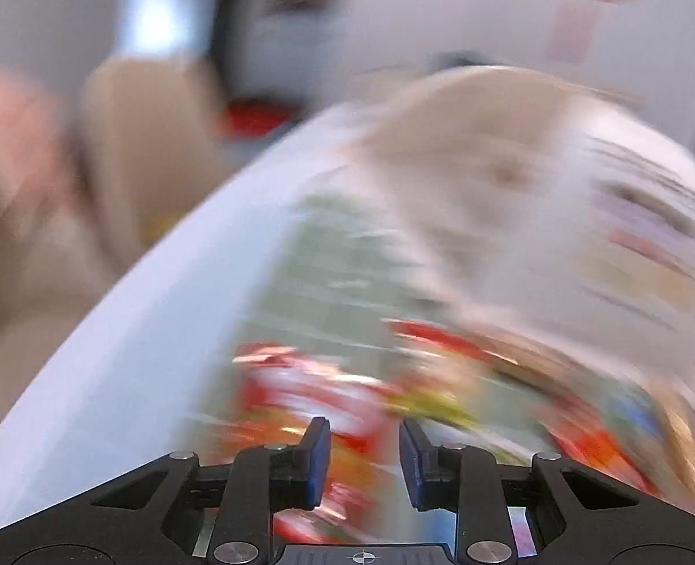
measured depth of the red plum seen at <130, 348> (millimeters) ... no red plum in this image
sensor-to-blurred red packet seen at <315, 387> distance (millimeters) ... 269
